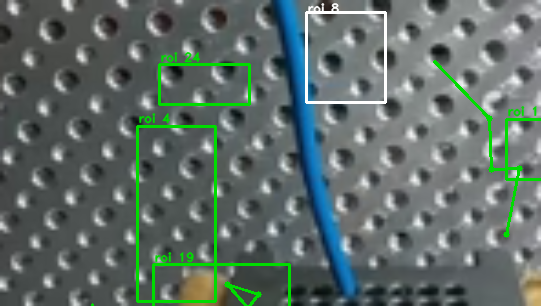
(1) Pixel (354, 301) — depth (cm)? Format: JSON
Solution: {"estimate_cm": 11.5}
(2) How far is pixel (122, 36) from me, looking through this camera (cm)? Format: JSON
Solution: {"estimate_cm": 33.3}
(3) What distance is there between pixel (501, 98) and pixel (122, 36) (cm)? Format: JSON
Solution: {"estimate_cm": 14.3}
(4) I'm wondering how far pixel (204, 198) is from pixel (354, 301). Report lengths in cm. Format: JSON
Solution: {"estimate_cm": 24.8}
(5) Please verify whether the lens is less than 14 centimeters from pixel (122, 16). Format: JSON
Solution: {"estimate": false}
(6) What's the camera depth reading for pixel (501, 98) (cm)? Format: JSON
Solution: {"estimate_cm": 32.8}
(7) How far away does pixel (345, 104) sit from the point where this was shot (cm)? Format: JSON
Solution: {"estimate_cm": 33.3}
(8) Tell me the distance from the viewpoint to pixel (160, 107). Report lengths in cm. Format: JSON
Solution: {"estimate_cm": 34.5}
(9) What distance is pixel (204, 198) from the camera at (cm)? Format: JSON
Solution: {"estimate_cm": 36.0}
